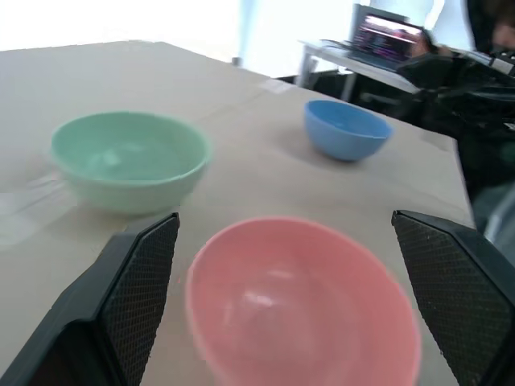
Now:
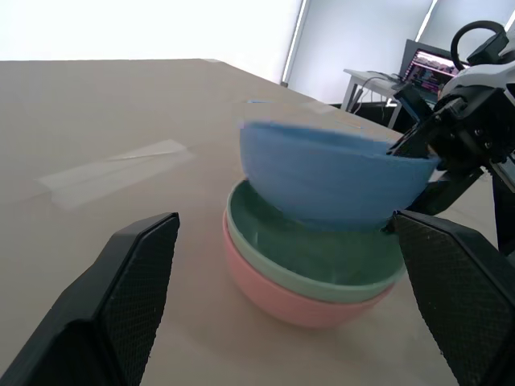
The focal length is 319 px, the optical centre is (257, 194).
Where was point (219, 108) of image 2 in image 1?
[167, 100]
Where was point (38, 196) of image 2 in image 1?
out of view
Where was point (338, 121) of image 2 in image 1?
[296, 101]
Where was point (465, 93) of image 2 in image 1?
moved
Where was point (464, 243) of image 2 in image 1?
on the gripper
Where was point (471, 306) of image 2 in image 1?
on the gripper
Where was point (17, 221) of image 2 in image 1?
out of view
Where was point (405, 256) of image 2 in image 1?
on the gripper
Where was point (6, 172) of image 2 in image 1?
out of view
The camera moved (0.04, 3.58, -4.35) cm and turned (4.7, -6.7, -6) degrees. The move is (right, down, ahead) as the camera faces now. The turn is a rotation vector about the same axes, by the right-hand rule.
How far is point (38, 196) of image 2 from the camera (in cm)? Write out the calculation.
Match in image 1: out of view, so can't triangulate
Depth by eye ≈ 28.7 cm
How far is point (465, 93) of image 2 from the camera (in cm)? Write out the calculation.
Match in image 1: it moved, so can't triangulate
Depth by eye ≈ 21.8 cm
